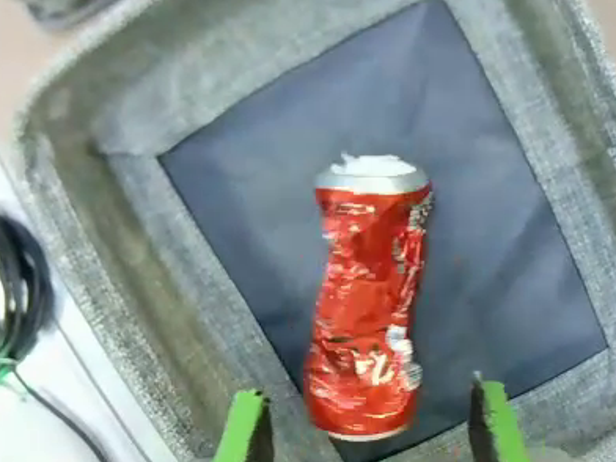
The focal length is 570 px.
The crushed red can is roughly 4.0 cm across.
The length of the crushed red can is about 12.3 cm.
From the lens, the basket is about 25.6 cm away.
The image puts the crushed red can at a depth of 23.5 cm.
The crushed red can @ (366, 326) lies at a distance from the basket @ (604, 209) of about 12.8 cm.
